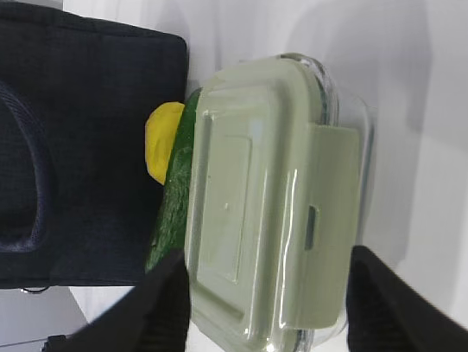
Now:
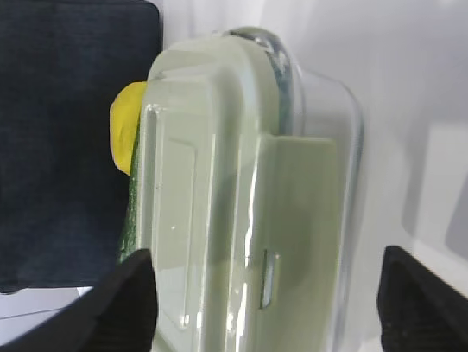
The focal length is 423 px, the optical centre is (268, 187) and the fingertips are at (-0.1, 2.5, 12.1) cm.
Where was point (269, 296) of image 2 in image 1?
[312, 240]
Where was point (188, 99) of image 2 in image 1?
[247, 103]
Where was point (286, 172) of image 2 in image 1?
[326, 151]
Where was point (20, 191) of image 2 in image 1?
[63, 194]
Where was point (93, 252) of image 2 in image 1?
[120, 253]
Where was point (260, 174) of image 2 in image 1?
[308, 151]
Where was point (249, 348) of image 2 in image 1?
[296, 277]
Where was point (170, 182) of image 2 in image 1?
[223, 169]
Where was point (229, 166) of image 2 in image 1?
[283, 149]
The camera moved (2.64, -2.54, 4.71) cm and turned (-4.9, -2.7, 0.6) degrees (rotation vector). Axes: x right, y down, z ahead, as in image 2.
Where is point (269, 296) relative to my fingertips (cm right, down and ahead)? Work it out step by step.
In image 1: (312, 240)
Lens distortion: small
Without the rotation = (312, 240) rotated by (4.9, 2.7, -0.6) degrees = (332, 203)
Shift in y = 203 - 296 = -93 px
Pixels from centre = 203 - 187 = 16 px
Depth = (focal length × move down - pixels from centre × move ahead) / shift = (423 × (-2.54) - 16 × 4.71) / (-93) = (-1074.42 - 75.36) / (-93) = -1149.78 / (-93) = 12.4 cm
Right of the camera = (x - centre x) × depth / focal length = (269 - 268) × 12.4 / 423 = 0.0 cm
Down from the camera = (y - centre y) × depth / focal length = (296 - 187) × 12.4 / 423 = 3.2 cm
Offset = (right, down, depth) - fingertips = (0.0, 3.2, 12.4) - (-0.1, 2.5, 12.1) = (0.1, 0.7, 0.3) cm
Between the fingers? yes
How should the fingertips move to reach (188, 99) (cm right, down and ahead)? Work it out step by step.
In image 1: (247, 103)
Lens distortion: small
Without the rotation = (247, 103) rotated by (4.9, 2.7, -0.6) degrees = (266, 65)
Shift in x = 266 - 188 = 78 px
Pixels from centre = 266 - 268 = -2 px
Depth = (focal length × move right - pixels from centre × move ahead) / shift = (423 × 2.64 - (-2) × 4.71) / 78 = (1116.72 - (-9.42)) / 78 = 1126.14 / 78 = 14.4 cm
Right of the camera = (x - centre x) × depth / focal length = (188 - 268) × 14.4 / 423 = -2.7 cm
Down from the camera = (y - centre y) × depth / focal length = (99 - 187) × 14.4 / 423 = -3.0 cm
Offset = (right, down, depth) - fingertips = (-2.7, -3.0, 14.4) - (-0.1, 2.5, 12.1) = (-2.6, -5.5, 2.3) cm
Between the fingers? no
